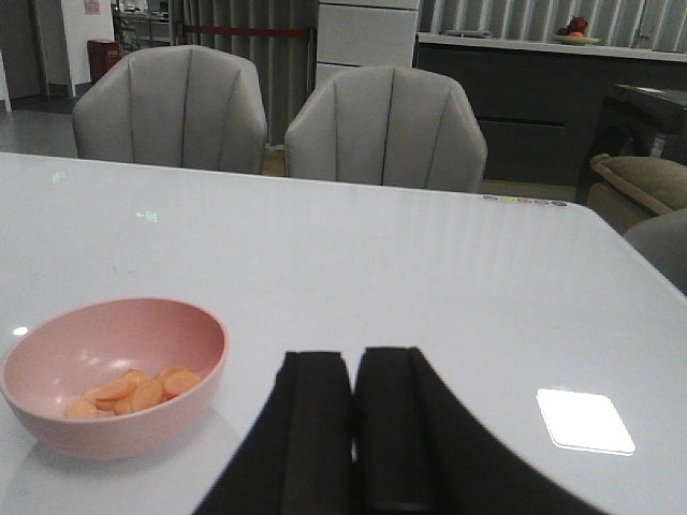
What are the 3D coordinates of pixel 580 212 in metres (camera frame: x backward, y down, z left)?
(-0.860, -0.052, -0.388)

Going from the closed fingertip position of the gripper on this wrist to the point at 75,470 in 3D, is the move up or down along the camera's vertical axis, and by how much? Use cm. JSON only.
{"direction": "down", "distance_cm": 10.3}

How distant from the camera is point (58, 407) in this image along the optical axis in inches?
13.98

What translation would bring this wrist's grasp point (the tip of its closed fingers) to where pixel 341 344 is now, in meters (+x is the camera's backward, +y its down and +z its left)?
(-0.347, 0.056, 0.002)

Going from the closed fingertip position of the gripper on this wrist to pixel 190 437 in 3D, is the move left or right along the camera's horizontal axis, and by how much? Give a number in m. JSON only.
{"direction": "left", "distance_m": 0.102}

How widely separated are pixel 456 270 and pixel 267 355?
27.6cm

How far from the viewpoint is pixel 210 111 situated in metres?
1.347

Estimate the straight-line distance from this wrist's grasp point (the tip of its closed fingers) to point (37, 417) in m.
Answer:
0.244

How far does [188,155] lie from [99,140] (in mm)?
212

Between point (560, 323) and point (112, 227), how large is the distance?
0.535 metres

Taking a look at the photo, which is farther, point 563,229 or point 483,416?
point 563,229

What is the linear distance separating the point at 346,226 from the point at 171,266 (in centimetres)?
25.0

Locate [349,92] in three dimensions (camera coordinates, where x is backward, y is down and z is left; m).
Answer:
(-1.293, -0.373, -0.022)

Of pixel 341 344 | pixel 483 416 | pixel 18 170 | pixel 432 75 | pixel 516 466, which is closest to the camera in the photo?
pixel 516 466

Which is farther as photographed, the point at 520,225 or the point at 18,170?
the point at 18,170

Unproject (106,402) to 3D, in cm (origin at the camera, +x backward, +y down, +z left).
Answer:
(-36.3, 10.7, 15.9)

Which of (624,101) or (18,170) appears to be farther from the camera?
(624,101)

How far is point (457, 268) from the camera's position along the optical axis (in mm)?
627

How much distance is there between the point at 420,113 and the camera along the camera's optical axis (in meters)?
1.277

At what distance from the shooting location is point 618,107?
194.2cm

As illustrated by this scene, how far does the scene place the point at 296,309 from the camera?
1.688 feet

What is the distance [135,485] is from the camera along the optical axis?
314 mm

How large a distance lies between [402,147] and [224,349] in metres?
1.023

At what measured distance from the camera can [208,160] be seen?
1369mm

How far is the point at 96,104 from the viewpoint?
4.223ft

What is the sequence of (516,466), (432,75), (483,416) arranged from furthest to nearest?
(432,75) > (483,416) > (516,466)

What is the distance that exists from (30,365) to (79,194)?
487 millimetres
